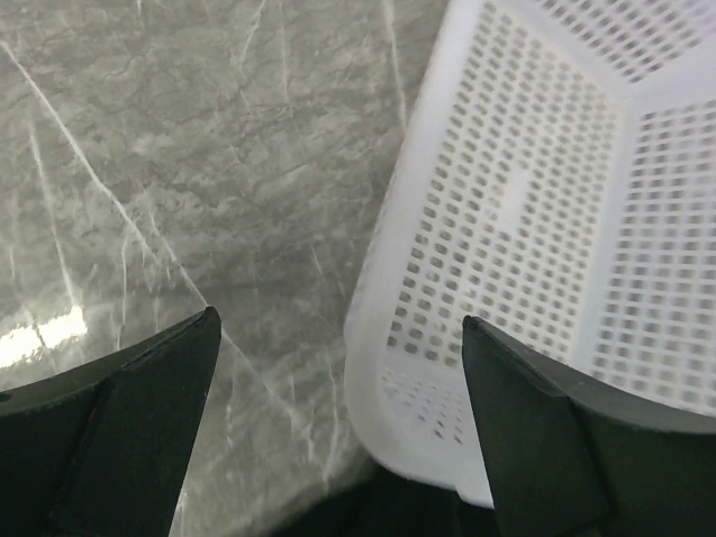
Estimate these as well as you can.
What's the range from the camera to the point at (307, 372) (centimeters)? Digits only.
24.9

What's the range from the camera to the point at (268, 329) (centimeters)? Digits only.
24.1

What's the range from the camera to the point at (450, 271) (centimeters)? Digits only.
30.1

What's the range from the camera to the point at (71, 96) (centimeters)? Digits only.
20.7

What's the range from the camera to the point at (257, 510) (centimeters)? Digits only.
23.4

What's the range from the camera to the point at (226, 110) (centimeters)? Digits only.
23.7

